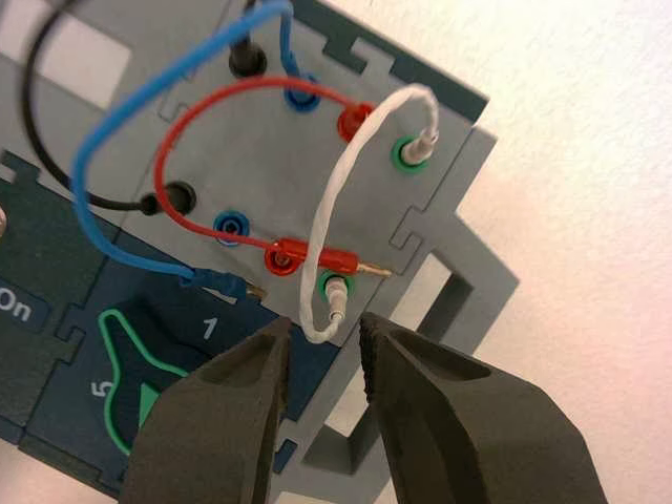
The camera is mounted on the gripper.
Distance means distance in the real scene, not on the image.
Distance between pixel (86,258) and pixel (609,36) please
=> 28.5 cm.
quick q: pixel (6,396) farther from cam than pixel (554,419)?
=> Yes.
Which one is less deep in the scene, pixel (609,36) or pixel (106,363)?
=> Pixel (106,363).
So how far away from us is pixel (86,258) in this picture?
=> 17.0 cm.
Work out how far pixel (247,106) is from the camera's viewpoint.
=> 16.3 cm.
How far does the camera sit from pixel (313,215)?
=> 17.1 cm.
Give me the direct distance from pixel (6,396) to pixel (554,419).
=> 20.7 cm.
